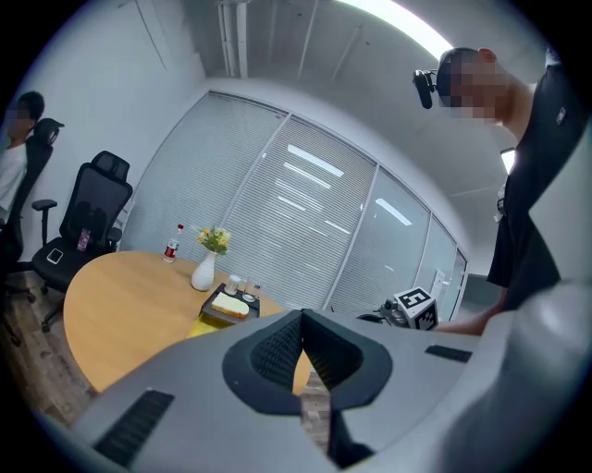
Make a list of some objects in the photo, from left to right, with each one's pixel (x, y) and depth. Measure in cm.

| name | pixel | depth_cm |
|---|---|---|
| plastic bottle | [171, 248] | 63.2 |
| white vase | [203, 277] | 57.7 |
| yellow cloth | [203, 324] | 38.0 |
| yellow flower bouquet | [215, 239] | 61.4 |
| bread slice | [230, 306] | 45.6 |
| small glass jar | [248, 295] | 60.9 |
| black tray | [254, 307] | 56.0 |

